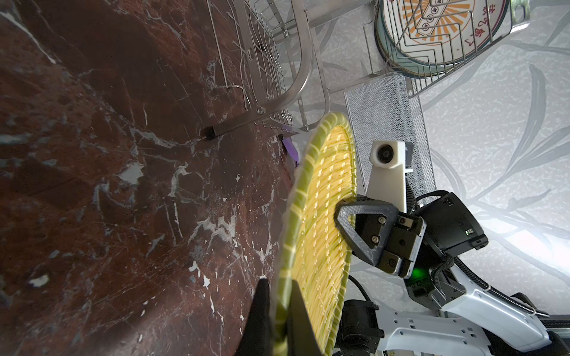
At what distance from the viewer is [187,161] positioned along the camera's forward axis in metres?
0.219

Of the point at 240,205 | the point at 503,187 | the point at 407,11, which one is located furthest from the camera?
the point at 503,187

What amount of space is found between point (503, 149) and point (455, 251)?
0.554 metres

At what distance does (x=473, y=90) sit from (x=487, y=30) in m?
0.333

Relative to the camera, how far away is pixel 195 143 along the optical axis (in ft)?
0.775

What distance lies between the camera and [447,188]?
2.079 ft

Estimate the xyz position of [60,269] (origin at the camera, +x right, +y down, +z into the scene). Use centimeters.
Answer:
(-12.7, 4.9, 11.3)

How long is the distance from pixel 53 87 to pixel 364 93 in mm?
702

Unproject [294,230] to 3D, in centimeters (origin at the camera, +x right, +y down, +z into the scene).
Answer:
(0.4, 2.0, 8.0)

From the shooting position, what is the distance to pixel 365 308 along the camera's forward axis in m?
0.420

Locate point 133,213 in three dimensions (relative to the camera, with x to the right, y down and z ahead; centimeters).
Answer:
(-11.8, 2.6, 15.6)

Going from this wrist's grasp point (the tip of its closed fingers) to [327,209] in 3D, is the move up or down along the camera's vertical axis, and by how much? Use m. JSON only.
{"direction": "up", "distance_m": 0.025}

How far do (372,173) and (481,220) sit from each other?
2.072 ft

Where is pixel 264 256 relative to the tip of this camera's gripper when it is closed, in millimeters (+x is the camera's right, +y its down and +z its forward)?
(-33, 77, 250)

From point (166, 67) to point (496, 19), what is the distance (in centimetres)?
50.8

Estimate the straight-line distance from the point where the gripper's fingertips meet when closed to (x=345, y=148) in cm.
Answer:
12.4

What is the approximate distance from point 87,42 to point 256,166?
262 millimetres

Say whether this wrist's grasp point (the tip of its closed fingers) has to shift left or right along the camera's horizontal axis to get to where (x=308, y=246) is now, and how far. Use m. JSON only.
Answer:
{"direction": "right", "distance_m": 0.019}

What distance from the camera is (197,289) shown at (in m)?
0.199

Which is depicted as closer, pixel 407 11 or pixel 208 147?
pixel 208 147

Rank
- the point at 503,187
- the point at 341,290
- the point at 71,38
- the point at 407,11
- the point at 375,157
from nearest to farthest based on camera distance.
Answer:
the point at 71,38 → the point at 341,290 → the point at 375,157 → the point at 407,11 → the point at 503,187

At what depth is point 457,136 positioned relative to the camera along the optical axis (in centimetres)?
61.0

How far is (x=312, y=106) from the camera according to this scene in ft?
2.343

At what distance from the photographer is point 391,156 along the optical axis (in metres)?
0.239

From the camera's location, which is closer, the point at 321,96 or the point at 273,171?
the point at 273,171

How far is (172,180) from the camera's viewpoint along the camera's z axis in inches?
7.71

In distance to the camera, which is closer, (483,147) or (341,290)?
(341,290)
